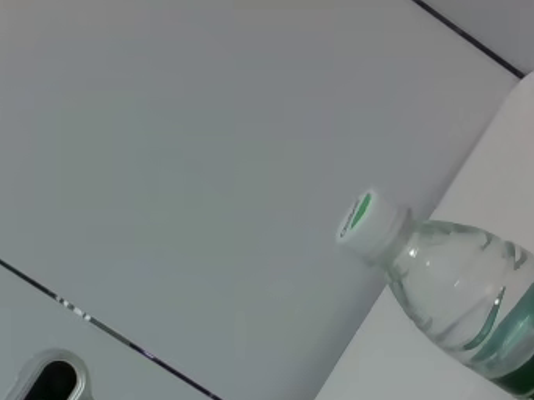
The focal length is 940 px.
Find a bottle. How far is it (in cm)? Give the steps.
Location: (489, 303)
Endpoints: (458, 358), (527, 254)
Apparent size = sqrt((527 - 458)^2 + (358 - 254)^2) = 125 px
True size: about 5.6 cm
Depth = focal length * true size / apparent size = 940 * 5.6 / 125 = 42.1 cm
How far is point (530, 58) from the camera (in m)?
0.840
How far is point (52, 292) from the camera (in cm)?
85.9
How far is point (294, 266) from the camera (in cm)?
87.9
